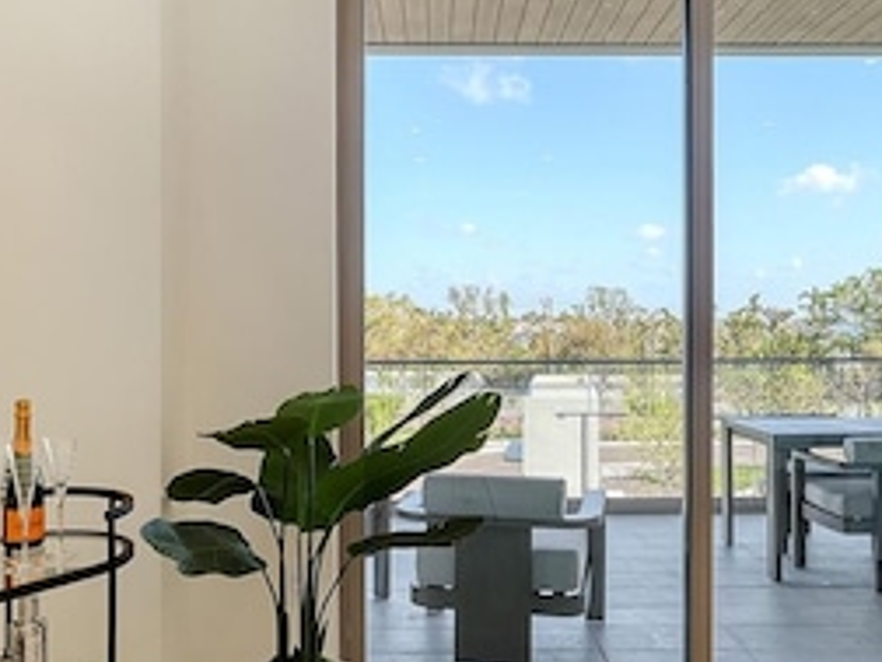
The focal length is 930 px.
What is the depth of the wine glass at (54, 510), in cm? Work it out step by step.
Edge pixels: (56, 439), (56, 567)
Physical span ≈ 27.3 cm
Apparent span = 567 - 439 = 128 px
Depth = focal length · physical span / apparent span = 930 · 27.3 / 128 = 198.4 cm
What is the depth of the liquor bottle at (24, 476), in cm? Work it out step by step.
Edge pixels: (25, 398), (22, 552)
Physical span ≈ 32.1 cm
Apparent span = √((25 - 22)² + (552 - 398)²) = 154 px
Depth = focal length · physical span / apparent span = 930 · 32.1 / 154 = 193.9 cm
